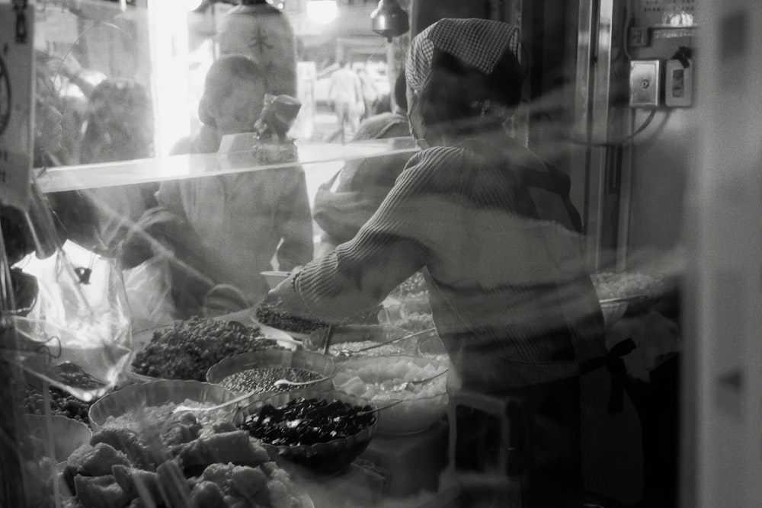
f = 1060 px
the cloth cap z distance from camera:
1.99 m
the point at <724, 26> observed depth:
1.05 m
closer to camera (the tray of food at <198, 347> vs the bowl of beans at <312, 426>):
the bowl of beans
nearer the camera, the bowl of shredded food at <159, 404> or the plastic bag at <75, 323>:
the plastic bag
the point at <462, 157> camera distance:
1.99 m
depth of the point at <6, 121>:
1.29 m
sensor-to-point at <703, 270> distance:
1.06 m
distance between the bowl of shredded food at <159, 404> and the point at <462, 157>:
0.73 m
